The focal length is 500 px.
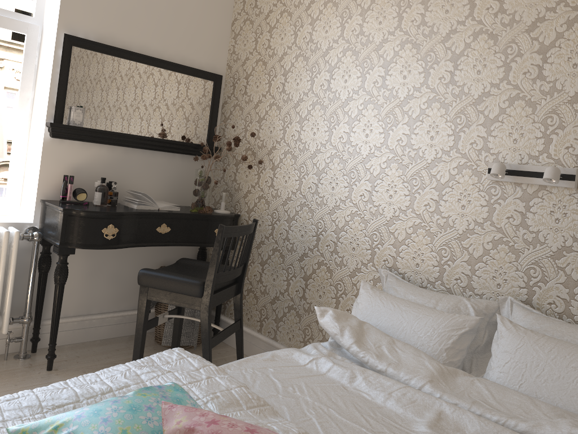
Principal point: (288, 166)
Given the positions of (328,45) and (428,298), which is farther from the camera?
(328,45)

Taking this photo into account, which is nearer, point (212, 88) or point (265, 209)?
point (265, 209)

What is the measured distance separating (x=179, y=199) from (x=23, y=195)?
0.91m

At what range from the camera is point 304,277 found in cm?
274

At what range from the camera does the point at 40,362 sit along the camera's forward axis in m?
2.58

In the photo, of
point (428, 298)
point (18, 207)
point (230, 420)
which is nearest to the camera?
point (230, 420)

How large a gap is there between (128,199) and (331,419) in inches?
77.8

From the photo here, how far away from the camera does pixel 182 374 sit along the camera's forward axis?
1.35 m

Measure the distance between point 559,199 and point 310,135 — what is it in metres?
1.34

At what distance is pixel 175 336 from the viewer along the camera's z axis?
2731mm

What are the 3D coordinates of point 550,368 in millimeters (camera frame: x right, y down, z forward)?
(791, 611, 1509)

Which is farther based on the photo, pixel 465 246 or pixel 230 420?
pixel 465 246

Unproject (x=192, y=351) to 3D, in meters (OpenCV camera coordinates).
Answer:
(-0.58, 1.10, 2.98)

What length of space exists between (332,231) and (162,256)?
4.07ft

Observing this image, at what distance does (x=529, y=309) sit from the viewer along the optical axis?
1.83 metres

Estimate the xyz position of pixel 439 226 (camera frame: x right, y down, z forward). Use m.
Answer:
(0.66, 0.26, 2.18)

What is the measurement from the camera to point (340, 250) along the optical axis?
2.57 m

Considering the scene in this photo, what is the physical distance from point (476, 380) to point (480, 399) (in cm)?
9

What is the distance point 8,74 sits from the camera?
9.13 feet

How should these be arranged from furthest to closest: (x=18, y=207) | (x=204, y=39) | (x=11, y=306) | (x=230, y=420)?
1. (x=204, y=39)
2. (x=18, y=207)
3. (x=11, y=306)
4. (x=230, y=420)

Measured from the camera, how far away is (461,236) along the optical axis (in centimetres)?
210

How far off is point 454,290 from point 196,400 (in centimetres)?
127

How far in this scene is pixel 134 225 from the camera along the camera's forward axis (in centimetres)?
267
